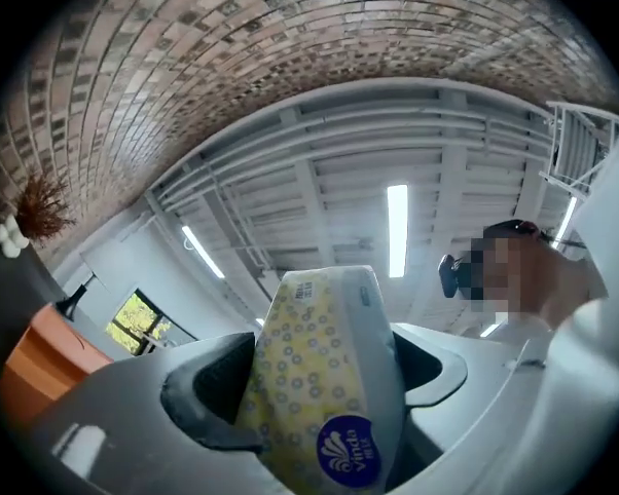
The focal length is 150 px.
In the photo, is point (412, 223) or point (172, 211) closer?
point (412, 223)

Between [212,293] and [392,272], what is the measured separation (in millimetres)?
3533

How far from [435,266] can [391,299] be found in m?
1.007

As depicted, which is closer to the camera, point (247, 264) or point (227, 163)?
point (227, 163)

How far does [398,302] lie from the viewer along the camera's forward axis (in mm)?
2567

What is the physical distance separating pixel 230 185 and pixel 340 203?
147.8 cm

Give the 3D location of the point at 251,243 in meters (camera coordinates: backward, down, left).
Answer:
(-2.398, -0.058, 0.929)

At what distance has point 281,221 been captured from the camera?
2106mm

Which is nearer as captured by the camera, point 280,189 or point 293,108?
point 293,108

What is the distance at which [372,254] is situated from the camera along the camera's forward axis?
6.902 ft

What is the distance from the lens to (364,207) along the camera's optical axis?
1.748m

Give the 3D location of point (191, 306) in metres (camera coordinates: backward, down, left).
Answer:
(-2.786, 1.277, 2.553)

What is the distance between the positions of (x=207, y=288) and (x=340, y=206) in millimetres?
3183

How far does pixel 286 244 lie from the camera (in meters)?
2.323

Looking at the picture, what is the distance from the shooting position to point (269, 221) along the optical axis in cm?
214.7

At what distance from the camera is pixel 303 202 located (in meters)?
1.864

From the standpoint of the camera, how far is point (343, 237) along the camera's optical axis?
2.055m

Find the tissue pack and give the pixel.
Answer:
[326,391]
